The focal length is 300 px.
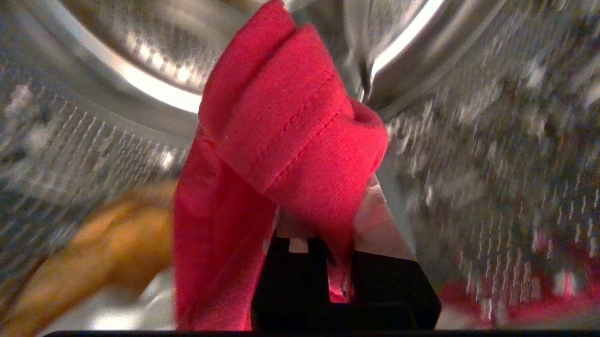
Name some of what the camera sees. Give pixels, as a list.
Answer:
- yellow-orange garment (108,244)
- red-pink garment (281,141)
- perforated steel drum (492,141)

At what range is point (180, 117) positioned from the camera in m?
0.416
